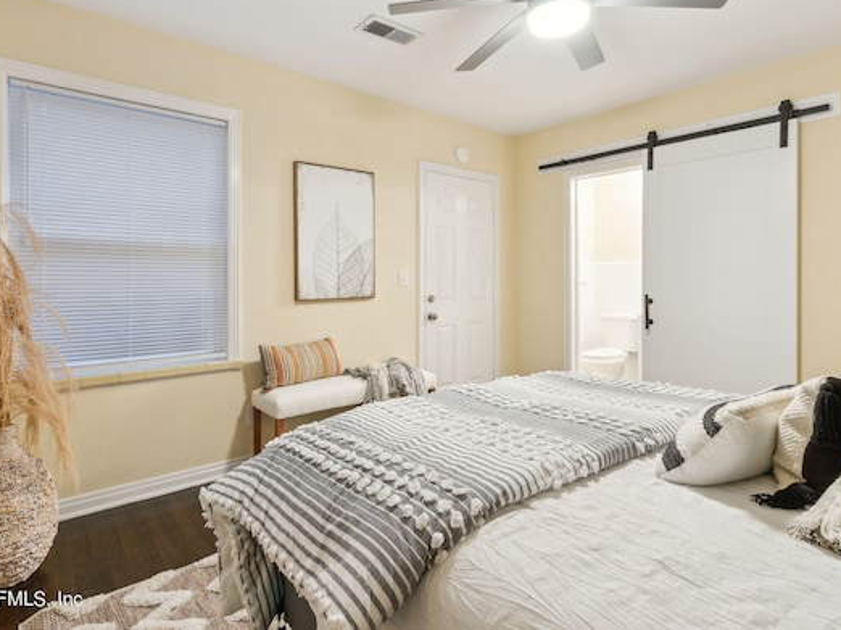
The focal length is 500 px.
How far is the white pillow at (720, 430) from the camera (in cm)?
130.8
